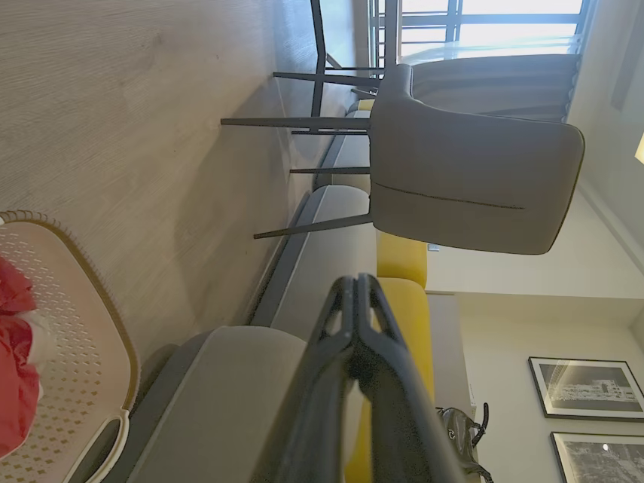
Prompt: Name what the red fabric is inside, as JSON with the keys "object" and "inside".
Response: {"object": "red fabric", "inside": "basket with small holes"}

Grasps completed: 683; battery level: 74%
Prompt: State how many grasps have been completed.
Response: 683 grasps

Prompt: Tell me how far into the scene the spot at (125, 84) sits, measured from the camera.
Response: roughly 0.69 m

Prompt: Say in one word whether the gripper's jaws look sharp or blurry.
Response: Blurry

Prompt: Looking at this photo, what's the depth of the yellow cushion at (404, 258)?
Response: roughly 2.24 m

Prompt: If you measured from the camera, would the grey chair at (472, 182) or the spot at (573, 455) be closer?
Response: the grey chair at (472, 182)

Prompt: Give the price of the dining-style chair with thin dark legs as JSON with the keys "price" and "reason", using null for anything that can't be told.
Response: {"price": null, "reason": "A photo can't show what the chair cost."}

